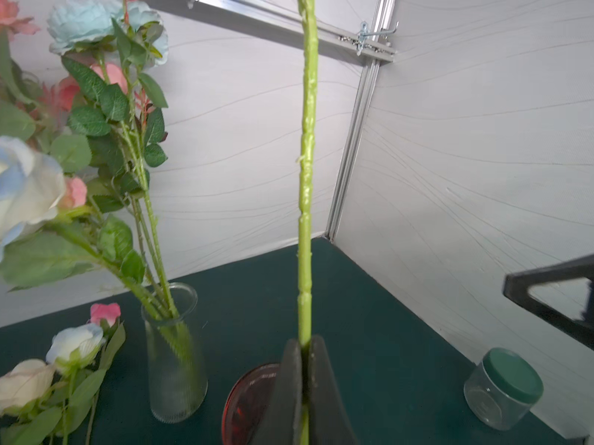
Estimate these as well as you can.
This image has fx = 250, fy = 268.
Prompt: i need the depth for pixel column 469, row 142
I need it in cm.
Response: 53.1 cm

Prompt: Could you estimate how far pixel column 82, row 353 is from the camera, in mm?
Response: 418 mm

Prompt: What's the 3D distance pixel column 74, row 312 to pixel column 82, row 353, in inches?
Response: 6.3 in

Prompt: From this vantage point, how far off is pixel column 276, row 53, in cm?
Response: 54.5 cm

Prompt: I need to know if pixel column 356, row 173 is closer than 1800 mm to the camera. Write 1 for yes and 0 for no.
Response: 1

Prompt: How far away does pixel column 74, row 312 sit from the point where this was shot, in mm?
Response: 530 mm

